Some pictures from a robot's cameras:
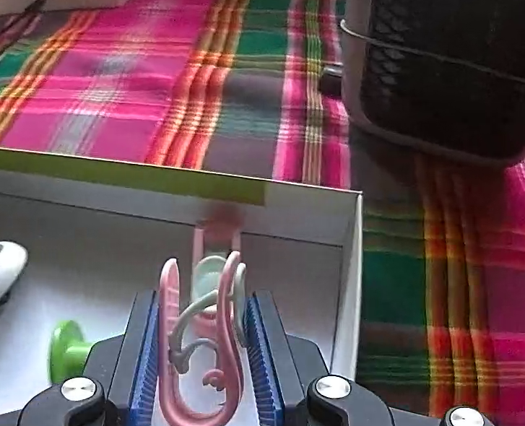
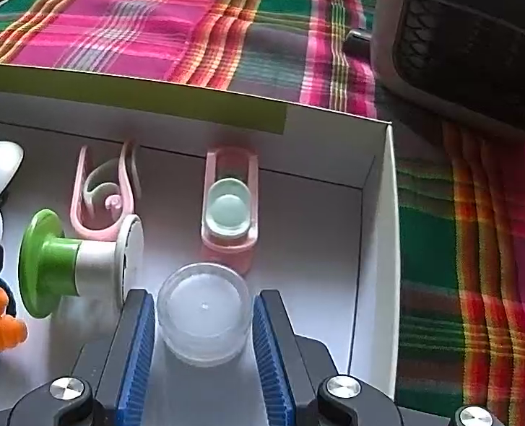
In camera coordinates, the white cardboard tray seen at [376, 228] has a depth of 14.4 centimetres.
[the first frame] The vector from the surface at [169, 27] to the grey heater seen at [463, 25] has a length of 23.3 centimetres.
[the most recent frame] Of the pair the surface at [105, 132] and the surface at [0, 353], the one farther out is the surface at [105, 132].
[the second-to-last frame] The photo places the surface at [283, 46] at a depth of 30.7 centimetres.
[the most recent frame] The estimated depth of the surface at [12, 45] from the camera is 22.8 centimetres.
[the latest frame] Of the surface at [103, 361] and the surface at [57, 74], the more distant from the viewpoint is the surface at [57, 74].
